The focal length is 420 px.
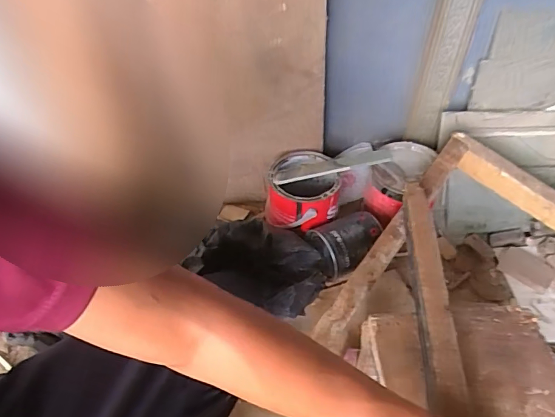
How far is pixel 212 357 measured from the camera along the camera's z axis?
307 millimetres

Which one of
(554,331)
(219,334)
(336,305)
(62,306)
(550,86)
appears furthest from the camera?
(550,86)

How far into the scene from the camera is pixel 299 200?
0.812 m

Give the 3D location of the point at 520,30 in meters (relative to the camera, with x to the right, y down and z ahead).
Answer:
(0.491, -0.360, 0.846)

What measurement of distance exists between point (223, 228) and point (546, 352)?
0.538 m

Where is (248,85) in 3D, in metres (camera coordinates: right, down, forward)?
(-0.061, -0.256, 0.869)

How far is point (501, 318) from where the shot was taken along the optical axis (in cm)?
56.6

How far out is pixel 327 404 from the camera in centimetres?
34.4

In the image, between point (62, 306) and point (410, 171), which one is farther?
point (410, 171)

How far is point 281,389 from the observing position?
1.074 ft

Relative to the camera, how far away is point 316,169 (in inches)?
33.61

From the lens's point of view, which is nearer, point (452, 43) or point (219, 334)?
point (219, 334)

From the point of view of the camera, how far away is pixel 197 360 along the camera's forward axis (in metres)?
0.305

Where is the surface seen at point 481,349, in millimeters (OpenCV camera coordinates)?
(264, 182, 540)

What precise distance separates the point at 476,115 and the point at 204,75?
58.4 cm

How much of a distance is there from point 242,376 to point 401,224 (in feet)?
1.580

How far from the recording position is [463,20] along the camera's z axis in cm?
79.2

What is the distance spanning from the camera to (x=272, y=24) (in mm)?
761

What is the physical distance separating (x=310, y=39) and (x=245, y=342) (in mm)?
606

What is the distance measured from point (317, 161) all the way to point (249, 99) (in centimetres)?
19.6

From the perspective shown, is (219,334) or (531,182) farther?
(531,182)

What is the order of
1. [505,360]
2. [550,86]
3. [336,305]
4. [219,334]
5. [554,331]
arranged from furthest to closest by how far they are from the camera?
[550,86]
[554,331]
[336,305]
[505,360]
[219,334]

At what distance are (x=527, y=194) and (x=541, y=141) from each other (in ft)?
0.605
